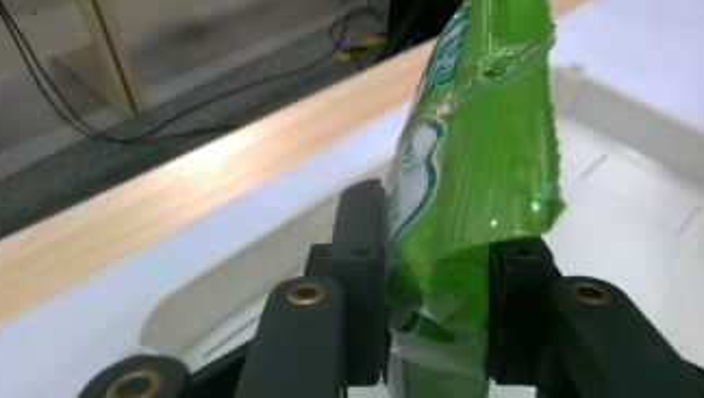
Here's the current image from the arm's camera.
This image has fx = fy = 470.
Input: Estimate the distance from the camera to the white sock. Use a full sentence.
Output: I can't see the white sock here.
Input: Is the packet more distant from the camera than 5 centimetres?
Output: Yes
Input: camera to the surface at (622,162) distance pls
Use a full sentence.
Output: The depth of the surface at (622,162) is 30.4 centimetres.
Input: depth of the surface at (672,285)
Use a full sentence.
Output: From the lens, the surface at (672,285) is about 24.0 centimetres away.
